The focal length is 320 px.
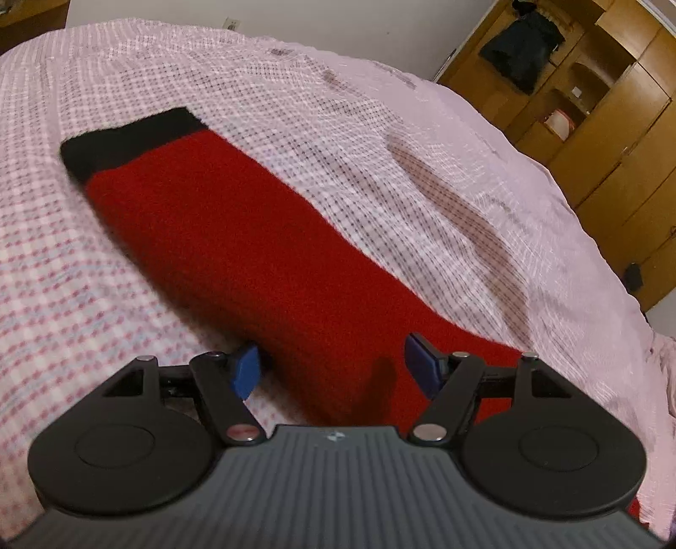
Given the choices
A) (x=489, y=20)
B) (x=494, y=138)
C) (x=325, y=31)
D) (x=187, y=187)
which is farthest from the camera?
(x=489, y=20)

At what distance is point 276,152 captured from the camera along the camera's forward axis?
0.253 m

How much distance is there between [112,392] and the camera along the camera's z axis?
68 mm

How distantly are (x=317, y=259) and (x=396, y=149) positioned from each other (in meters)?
0.250

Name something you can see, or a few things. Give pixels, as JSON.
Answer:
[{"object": "wooden wardrobe", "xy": [600, 139]}]

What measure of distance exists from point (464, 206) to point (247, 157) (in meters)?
0.230

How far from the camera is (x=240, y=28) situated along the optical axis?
129.3 cm

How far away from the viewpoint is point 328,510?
0.130ft

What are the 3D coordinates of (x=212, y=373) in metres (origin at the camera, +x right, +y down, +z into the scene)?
(-0.038, 0.032, 0.085)

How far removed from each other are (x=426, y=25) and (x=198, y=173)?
9.689 feet

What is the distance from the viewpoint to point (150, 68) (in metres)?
0.235

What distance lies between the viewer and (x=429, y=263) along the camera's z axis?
26.2cm

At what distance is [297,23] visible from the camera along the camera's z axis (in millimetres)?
1479

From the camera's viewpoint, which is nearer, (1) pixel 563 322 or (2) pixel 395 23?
(1) pixel 563 322

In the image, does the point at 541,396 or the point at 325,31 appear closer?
the point at 541,396

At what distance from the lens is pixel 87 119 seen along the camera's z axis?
173 mm

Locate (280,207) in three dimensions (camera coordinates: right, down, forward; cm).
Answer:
(-3.7, -3.7, 19.5)

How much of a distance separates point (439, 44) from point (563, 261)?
9.782 feet
